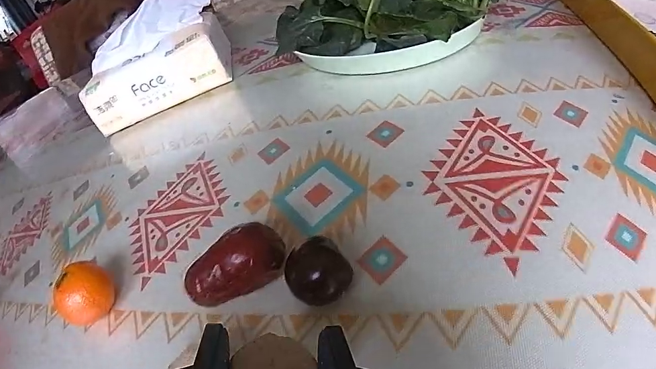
1. Cropping away the half of the image without the tissue box seen at column 191, row 62, which half would be kept, left or right?
Left
2. If this photo were flipped horizontally, which side would the tissue box seen at column 191, row 62 be on, right or left?
Right
